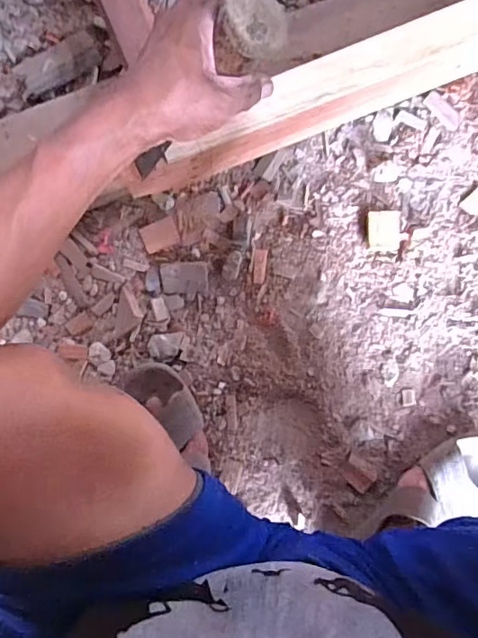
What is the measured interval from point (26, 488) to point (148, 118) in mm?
251

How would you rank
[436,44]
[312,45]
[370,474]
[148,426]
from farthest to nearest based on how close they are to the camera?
[370,474], [312,45], [436,44], [148,426]

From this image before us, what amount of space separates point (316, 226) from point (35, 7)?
1.477 ft

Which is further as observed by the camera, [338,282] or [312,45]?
[338,282]

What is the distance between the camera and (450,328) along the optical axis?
2.319 ft

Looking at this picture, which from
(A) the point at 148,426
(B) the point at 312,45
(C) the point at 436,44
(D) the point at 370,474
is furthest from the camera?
(D) the point at 370,474

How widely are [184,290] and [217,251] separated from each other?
0.066 metres

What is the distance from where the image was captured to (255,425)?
69.2 centimetres

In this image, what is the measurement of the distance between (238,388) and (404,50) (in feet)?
1.398

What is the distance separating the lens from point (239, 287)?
0.693 meters

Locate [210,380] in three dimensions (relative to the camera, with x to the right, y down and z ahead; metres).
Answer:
(-0.038, 0.080, 0.681)

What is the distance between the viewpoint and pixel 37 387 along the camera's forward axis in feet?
0.980

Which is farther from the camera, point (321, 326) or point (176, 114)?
point (321, 326)

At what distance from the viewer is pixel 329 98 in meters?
0.547

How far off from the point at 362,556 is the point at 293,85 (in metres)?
0.464

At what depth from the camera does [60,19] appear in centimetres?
67.8

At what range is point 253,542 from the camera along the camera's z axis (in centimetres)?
45.8

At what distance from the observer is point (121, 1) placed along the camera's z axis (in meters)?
0.535

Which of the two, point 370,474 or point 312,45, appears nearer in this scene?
point 312,45

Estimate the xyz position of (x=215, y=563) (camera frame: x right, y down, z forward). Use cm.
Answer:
(-1.8, 18.4, 39.0)

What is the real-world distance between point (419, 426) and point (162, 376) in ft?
1.148

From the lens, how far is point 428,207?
0.707 meters

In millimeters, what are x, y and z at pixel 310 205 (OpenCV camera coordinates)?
(94, -150, 700)
